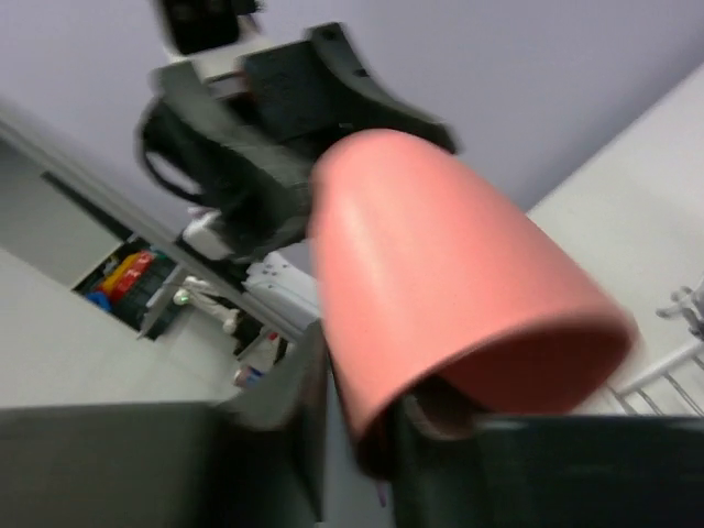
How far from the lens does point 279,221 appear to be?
0.16 metres

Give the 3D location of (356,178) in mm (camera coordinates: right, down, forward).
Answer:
(-1, -29, 137)

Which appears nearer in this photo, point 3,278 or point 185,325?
point 3,278

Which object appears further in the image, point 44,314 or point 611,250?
point 44,314

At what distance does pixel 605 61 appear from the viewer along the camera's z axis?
65.8 centimetres

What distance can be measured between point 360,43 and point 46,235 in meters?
3.27

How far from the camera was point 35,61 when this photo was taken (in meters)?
0.66

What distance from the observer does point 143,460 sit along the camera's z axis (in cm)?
3.5

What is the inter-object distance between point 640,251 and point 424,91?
1.275 feet

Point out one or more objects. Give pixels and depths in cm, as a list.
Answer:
- pink cup (440, 264): 10.4 cm

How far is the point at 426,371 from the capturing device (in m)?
0.09

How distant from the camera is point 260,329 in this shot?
169.3 centimetres

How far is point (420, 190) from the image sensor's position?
0.409 feet

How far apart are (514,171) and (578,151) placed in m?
0.11

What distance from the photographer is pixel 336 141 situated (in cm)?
23.5

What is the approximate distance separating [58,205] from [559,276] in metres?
3.95

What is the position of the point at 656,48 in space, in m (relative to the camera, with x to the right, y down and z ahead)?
(0.450, -0.338, 0.651)

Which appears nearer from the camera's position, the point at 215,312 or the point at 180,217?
the point at 180,217
